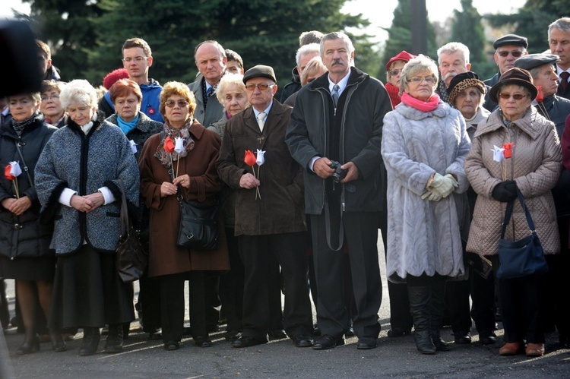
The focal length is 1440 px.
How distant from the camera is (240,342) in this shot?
11828mm

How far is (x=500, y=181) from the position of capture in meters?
10.5

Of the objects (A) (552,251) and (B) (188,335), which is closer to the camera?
(A) (552,251)

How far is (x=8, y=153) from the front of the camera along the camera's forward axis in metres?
12.6

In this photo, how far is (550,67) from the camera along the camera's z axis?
1188 centimetres

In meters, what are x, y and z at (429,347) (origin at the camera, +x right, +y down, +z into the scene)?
(1.08, 1.19, 10.78)

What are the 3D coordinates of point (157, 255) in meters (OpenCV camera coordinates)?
(-1.06, 0.55, 11.99)

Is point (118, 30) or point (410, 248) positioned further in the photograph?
point (118, 30)

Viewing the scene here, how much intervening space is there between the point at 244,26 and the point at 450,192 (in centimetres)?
2118

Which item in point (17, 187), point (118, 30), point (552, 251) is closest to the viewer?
point (552, 251)

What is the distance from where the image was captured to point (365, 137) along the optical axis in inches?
457

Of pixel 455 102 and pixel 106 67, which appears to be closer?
pixel 455 102

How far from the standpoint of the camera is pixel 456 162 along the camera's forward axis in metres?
11.0

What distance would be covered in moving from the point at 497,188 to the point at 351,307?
2526 mm

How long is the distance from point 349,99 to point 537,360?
2703 millimetres

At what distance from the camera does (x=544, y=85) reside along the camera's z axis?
11.8 meters

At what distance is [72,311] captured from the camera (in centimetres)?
1174

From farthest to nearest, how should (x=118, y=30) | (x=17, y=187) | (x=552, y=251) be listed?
(x=118, y=30) > (x=17, y=187) > (x=552, y=251)

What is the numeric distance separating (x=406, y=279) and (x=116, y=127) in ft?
9.45

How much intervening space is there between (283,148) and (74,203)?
5.85ft

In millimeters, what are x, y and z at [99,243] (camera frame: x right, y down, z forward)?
(-1522, 442, 11772)

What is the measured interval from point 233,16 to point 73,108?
1956 cm

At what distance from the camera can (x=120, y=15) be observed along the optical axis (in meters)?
31.1
